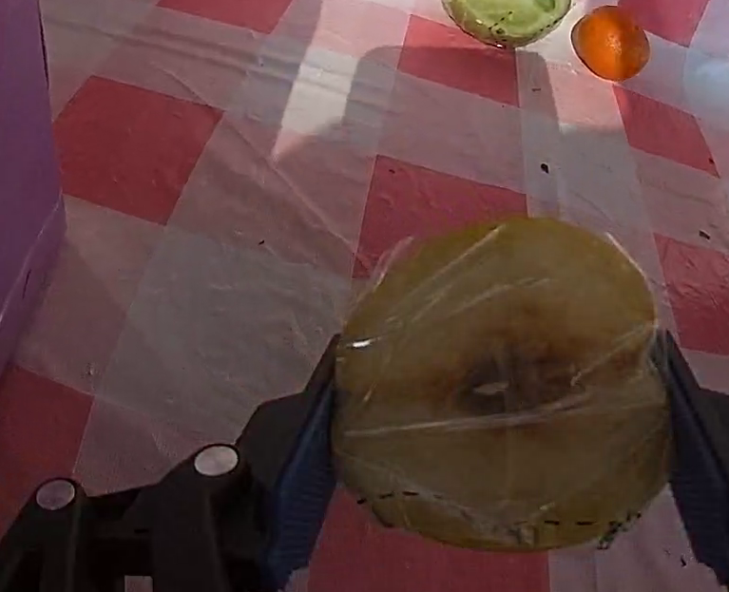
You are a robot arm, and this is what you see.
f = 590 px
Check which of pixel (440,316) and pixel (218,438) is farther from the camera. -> Pixel (218,438)
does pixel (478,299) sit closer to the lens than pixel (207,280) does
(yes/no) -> Yes
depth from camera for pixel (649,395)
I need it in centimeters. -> About 9.3 centimeters
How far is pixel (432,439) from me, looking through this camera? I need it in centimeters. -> About 9.4 centimeters
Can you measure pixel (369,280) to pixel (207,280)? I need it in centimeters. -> About 4.6 centimeters
